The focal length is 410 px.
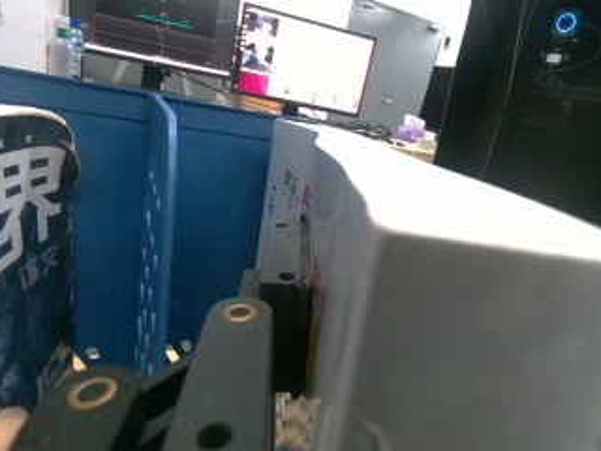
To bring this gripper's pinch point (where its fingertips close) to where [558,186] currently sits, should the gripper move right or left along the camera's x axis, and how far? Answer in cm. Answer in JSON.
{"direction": "right", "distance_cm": 87.9}

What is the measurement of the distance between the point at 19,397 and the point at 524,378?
0.580 ft

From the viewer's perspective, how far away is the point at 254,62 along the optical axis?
1706 millimetres

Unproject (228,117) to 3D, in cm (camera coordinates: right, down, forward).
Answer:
(-3.6, -5.4, 20.2)

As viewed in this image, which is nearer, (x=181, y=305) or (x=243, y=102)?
(x=181, y=305)

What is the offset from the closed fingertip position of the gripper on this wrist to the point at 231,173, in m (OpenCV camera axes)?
(-0.045, -0.034, 0.099)

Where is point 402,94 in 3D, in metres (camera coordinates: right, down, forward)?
(1.332, -1.702, 5.301)

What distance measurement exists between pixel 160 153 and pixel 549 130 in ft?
5.242

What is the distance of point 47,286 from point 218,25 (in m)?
1.670

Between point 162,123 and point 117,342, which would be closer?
point 162,123

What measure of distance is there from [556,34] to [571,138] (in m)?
0.341

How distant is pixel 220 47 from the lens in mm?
1645

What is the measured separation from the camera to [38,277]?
169 mm

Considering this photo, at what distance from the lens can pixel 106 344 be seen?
218mm

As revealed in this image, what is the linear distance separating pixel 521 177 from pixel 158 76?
4.852 feet

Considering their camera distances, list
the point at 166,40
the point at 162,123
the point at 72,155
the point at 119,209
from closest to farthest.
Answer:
1. the point at 162,123
2. the point at 72,155
3. the point at 119,209
4. the point at 166,40

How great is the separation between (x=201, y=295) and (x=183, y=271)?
19 mm

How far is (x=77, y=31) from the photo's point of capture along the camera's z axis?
1.216 m

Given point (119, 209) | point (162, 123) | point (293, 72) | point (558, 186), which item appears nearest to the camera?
point (162, 123)

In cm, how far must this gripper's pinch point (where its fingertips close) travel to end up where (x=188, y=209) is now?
11.9

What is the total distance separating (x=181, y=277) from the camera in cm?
22.0

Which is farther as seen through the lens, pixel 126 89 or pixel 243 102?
pixel 243 102

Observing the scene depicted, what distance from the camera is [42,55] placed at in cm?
109.5

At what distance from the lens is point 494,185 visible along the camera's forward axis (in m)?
1.473

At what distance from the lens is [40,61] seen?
1.098m

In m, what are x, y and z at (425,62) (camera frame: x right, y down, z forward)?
(1.607, -2.093, 5.229)

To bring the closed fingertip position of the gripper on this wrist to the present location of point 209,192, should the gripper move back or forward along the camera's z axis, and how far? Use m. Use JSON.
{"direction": "forward", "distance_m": 0.098}
